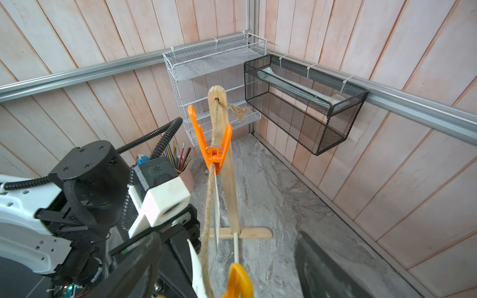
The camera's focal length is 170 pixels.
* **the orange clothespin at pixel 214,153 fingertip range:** 8.2 cm
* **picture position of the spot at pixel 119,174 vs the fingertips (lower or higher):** higher
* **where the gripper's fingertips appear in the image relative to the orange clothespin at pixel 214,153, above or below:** below
